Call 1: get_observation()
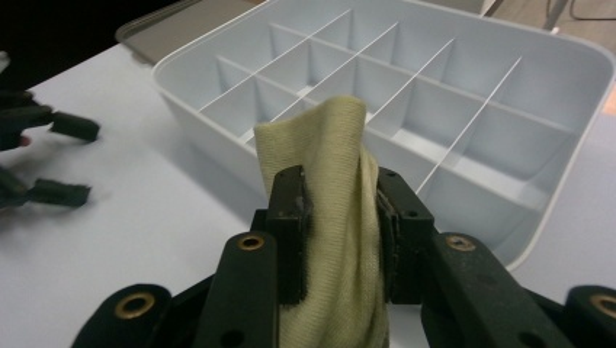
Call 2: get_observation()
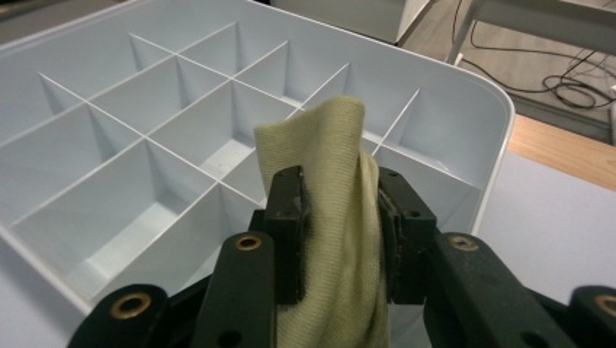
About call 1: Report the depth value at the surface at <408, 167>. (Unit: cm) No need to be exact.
Approximately 23 cm.

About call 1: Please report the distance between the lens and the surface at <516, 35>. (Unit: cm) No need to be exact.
The camera is 27 cm from the surface at <516, 35>.

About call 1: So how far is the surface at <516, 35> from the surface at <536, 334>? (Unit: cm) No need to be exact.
Best guess: 30 cm.

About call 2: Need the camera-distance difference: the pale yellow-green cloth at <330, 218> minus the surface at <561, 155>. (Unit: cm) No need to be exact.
About -23 cm.

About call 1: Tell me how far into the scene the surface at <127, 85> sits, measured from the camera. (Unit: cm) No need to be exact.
The depth is 41 cm.

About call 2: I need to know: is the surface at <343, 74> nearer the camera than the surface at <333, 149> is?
no

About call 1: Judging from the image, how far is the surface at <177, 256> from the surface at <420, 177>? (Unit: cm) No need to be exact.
About 20 cm.

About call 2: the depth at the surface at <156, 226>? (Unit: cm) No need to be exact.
Approximately 22 cm.

